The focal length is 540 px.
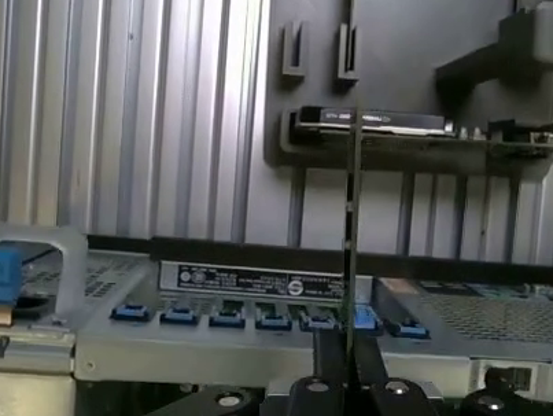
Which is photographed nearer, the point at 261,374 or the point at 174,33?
the point at 261,374

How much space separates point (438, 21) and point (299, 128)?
139mm

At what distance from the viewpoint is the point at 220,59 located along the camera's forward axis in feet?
1.211

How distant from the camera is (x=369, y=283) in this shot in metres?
0.367

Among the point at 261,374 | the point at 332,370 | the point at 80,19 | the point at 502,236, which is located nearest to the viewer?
the point at 332,370

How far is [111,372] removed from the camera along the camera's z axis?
21.3 centimetres

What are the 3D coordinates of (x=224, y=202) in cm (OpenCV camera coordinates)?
(-3.6, -0.4, 37.8)

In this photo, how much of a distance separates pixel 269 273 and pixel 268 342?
146mm

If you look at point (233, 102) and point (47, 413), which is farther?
point (233, 102)

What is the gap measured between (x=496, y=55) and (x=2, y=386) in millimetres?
271

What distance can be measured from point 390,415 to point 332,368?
26 millimetres

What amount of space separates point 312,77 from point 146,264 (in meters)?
0.164

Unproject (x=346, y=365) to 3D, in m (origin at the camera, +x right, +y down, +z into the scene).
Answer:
(0.016, 0.037, 0.126)

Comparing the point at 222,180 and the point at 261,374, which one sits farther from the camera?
the point at 222,180

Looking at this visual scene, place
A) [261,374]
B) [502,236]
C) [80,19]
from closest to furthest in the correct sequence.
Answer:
[261,374]
[80,19]
[502,236]

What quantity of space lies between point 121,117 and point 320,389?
299 millimetres

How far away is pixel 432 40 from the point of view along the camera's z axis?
14.43 inches

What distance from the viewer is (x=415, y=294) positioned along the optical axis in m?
0.327

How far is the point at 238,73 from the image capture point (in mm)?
371

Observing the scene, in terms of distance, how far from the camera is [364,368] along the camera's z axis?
0.404 feet

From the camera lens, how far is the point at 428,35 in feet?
1.201

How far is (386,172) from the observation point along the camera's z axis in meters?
0.382

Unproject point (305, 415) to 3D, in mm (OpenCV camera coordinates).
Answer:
(5, 37, 98)
